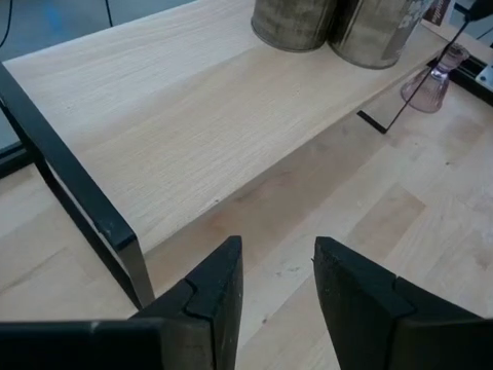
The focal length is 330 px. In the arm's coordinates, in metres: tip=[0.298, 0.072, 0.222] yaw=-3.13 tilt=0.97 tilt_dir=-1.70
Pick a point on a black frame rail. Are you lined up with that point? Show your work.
Black frame rail: pixel (104, 227)
Spot straight below the gripper: (206, 354)
Gap right in the picture ≈ -0.069 m
Gap up in the picture ≈ 0.029 m
Picture right, in the arm's axes = (cos(yaw), sin(yaw)) = (cos(-3.13), sin(-3.13)) = (-1.000, -0.012)
Picture up, in the arm's axes = (-sin(yaw), cos(yaw)) = (0.012, -1.000)
Move = gap right × picture right + gap up × picture up = -0.069 × (-1.000, -0.012) + 0.029 × (0.012, -1.000) = (0.069, -0.028) m
New position = tip + move = (0.298, 0.072) + (0.069, -0.028) = (0.367, 0.044) m
Distance to move = √(0.069² + (-0.028)²) = 0.074 m
Lined up (within 0.02 m)? 0.074 ≥ 0.02, so no
